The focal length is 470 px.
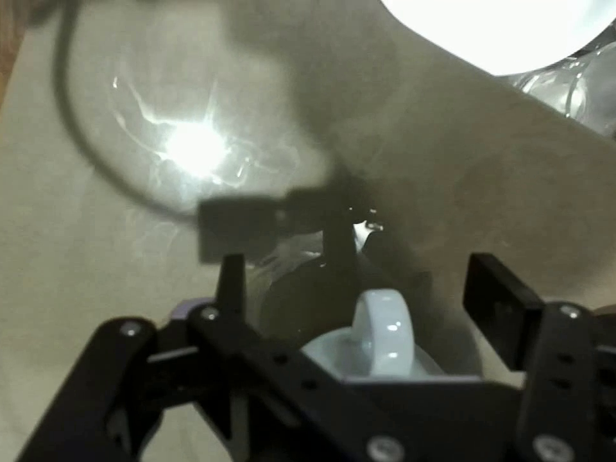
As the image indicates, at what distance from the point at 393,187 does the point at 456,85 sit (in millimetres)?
45

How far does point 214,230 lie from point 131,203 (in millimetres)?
36

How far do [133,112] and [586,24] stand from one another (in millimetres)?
263

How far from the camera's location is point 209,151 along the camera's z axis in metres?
0.184

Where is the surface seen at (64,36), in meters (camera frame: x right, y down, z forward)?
(-0.090, -0.072, 0.168)

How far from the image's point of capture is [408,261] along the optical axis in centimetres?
20.5

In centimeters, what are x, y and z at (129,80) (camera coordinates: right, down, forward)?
(-6.8, -5.7, 17.4)

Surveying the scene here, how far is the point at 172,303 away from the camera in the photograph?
201mm

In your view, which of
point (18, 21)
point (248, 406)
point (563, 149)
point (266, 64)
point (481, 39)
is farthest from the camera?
point (18, 21)

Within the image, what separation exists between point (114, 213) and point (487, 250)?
0.157 m

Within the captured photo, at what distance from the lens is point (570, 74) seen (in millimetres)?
340

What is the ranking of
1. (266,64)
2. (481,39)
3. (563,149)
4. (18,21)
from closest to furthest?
1. (266,64)
2. (563,149)
3. (481,39)
4. (18,21)

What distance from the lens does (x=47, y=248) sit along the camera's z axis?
19.0 centimetres

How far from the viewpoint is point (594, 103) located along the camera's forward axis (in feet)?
1.178

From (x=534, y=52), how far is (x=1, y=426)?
1.147 ft

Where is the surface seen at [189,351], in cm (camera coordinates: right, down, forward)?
(-2.9, 2.9, 11.1)

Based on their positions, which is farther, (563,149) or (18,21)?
(18,21)

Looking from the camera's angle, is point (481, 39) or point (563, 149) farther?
point (481, 39)

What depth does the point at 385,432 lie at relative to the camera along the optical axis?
0.240ft

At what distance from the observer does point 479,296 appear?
0.157 meters

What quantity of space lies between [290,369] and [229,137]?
0.381ft

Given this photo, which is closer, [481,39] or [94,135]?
[94,135]

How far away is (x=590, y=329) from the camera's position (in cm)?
11.7
